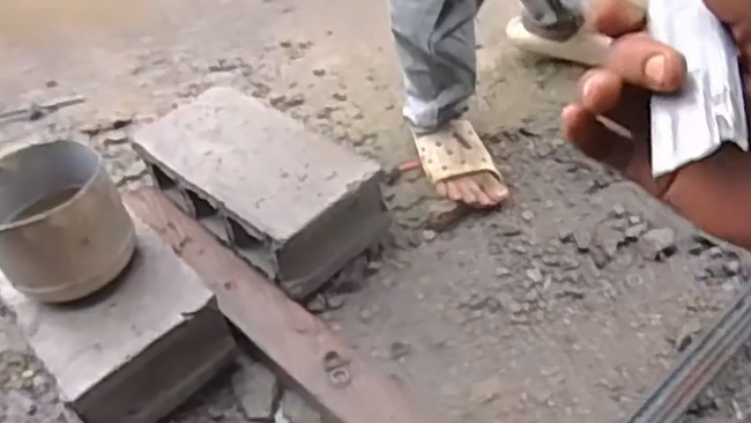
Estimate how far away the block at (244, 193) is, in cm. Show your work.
Opposite edges: (179, 105), (361, 252)
Actual size ≈ 36.4 cm
Size in pixels = √((361 - 179)² + (252 - 105)²) = 234 px
Focal length ≈ 740 px
Depth = focal length × actual size / size in pixels = 740 × 36.4 / 234 = 115.1 cm
